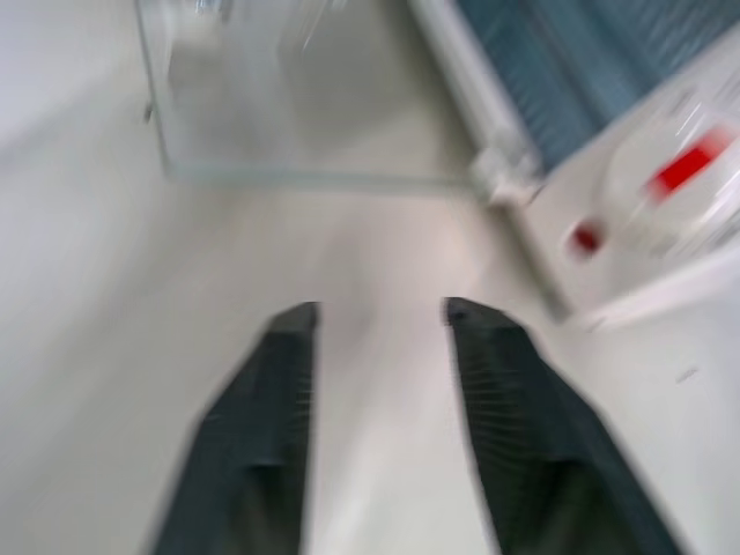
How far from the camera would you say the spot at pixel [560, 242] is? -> 7.7 in.
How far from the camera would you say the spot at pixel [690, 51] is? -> 6.2 in.
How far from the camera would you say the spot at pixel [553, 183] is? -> 7.8 in.
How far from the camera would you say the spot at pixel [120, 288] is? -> 5.6 in.
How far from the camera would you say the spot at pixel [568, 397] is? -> 2.6 in.
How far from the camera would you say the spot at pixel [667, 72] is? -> 6.4 in.
